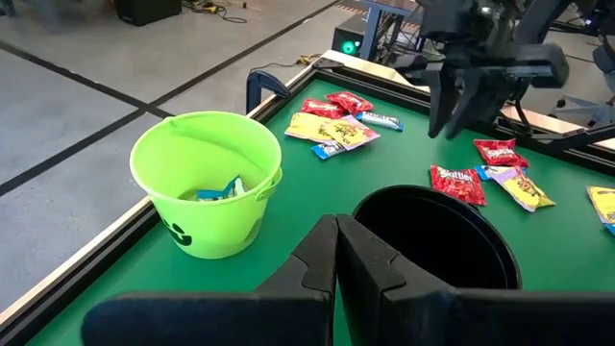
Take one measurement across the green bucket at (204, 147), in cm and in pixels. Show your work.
Actual span: about 13.9 cm
Opposite edges: (159, 213), (275, 138)
Span in the image = sqrt((275 - 159)^2 + (213 - 138)^2) = 138 px
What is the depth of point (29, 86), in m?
2.05
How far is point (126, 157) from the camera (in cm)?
166.4
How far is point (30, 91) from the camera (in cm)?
199.6
